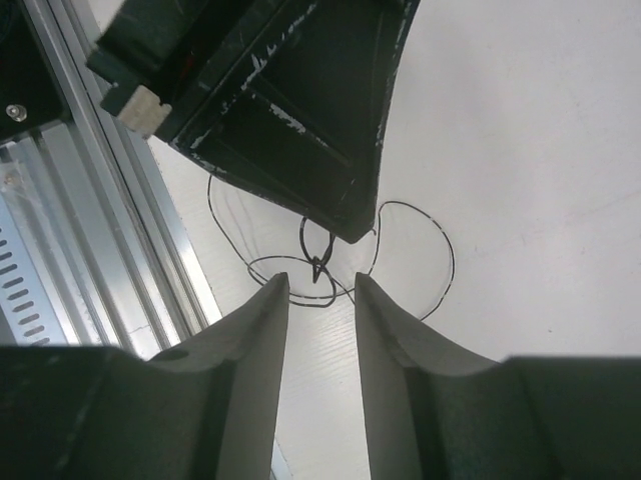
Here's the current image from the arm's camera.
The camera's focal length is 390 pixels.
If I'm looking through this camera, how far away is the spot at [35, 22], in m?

0.324m.

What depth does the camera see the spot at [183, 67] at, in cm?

8.0cm.

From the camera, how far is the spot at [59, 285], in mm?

329mm.

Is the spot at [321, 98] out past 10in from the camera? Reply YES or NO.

NO.

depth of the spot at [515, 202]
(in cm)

34.6cm.

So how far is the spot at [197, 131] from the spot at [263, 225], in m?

0.246m.

